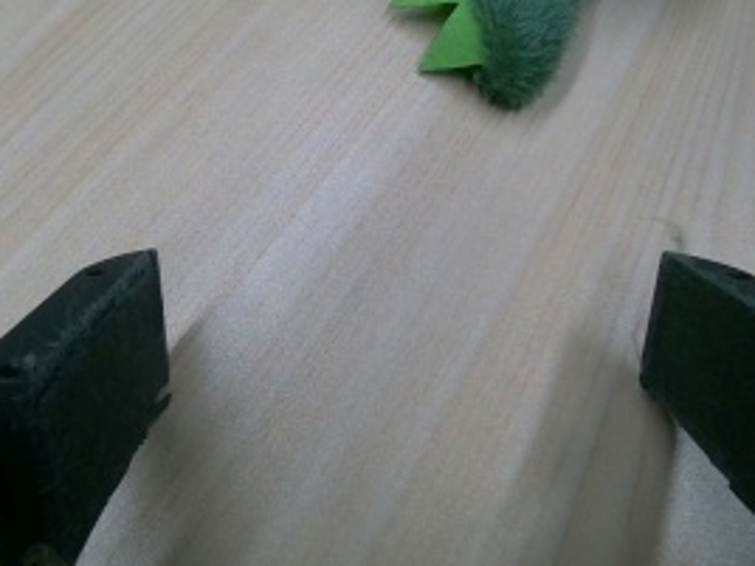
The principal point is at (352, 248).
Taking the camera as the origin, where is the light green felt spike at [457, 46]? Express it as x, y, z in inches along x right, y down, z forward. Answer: (0.9, -1.7, 5.1)
